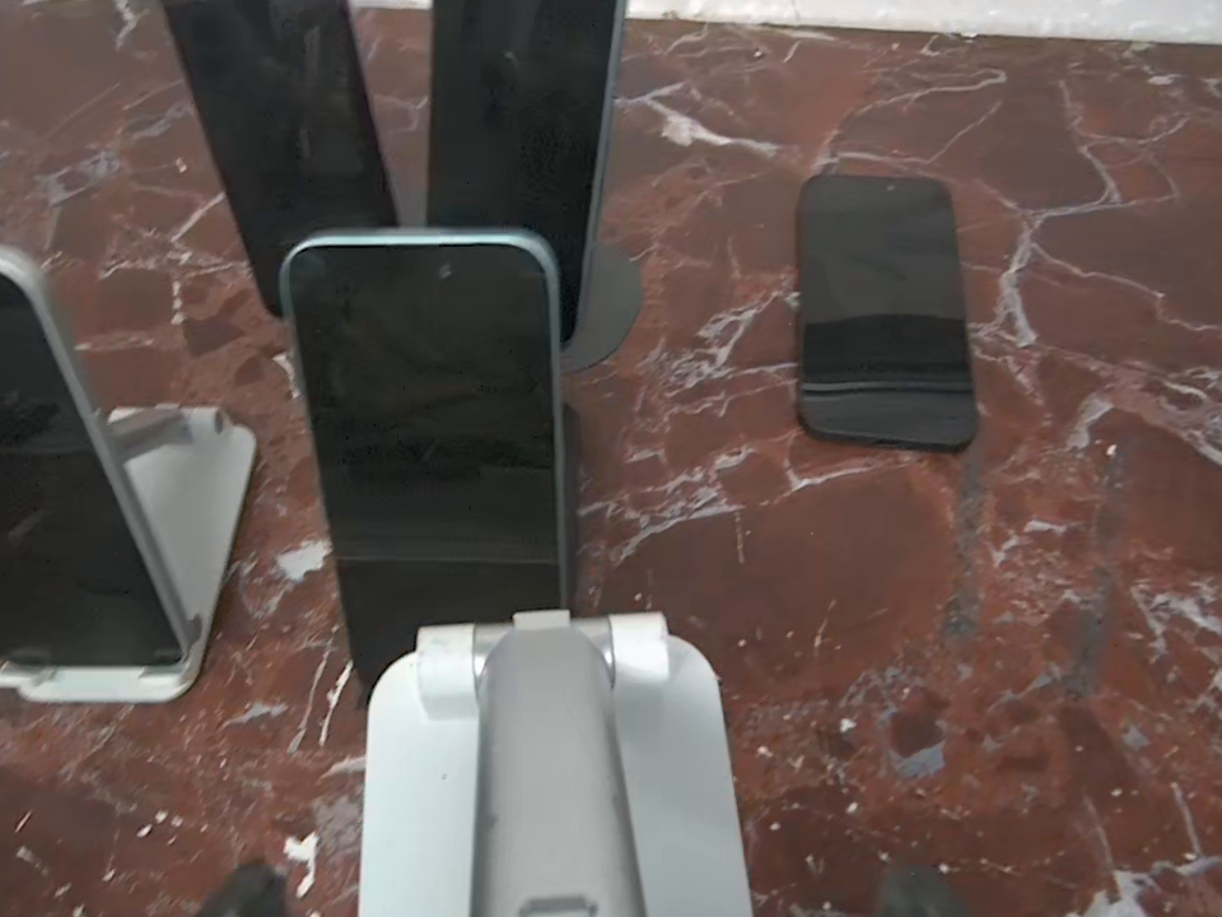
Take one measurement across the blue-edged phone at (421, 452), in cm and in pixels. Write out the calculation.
Real span ~ 7.2 cm
Edge pixels: (319, 472), (564, 425)
Span in the image = sqrt((564 - 319)**2 + (472 - 425)**2) = 249 px
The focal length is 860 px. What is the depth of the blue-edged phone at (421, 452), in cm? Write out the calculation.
Distance from the camera = focal length * real span / span in the image = 860 * 7.2 / 249 = 24.9 cm
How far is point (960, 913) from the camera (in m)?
0.082
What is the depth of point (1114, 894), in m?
0.260
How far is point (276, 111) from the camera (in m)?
0.354
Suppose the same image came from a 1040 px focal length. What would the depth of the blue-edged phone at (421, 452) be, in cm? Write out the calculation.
Distance from the camera = focal length * real span / span in the image = 1040 * 7.2 / 249 = 30.1 cm
